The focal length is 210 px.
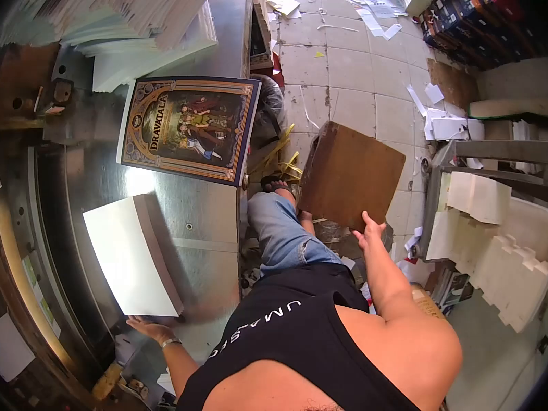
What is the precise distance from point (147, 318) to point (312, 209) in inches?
24.17

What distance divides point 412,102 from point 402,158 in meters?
0.733

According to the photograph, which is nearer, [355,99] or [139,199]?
[139,199]

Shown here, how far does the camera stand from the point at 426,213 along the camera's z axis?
1.038m

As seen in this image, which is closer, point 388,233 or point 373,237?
point 373,237

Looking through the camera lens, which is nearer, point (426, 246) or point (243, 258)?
point (243, 258)

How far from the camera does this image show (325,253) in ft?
1.621

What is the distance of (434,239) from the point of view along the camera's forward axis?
0.988 meters

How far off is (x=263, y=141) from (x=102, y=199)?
0.852 meters

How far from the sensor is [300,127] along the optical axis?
1098 mm

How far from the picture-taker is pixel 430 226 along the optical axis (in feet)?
3.308

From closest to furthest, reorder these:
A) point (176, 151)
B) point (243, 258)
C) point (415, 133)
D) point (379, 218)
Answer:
point (176, 151), point (379, 218), point (243, 258), point (415, 133)

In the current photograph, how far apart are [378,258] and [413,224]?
921 millimetres

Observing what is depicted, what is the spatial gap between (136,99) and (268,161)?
84.4cm

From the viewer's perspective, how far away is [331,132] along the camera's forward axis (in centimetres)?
59.7

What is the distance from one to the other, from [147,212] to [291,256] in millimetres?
356

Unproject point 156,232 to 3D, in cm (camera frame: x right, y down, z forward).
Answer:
(-27.6, 6.5, 44.4)

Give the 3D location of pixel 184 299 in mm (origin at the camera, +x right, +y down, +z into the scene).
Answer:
(-229, 246, 478)

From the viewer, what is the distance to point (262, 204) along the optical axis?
0.669 m

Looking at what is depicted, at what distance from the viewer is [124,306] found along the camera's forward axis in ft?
1.418

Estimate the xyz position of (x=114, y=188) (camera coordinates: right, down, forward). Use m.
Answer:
(-0.397, -0.044, 0.421)

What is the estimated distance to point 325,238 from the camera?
123.4 cm

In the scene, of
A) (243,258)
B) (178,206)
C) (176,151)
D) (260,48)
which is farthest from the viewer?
(243,258)
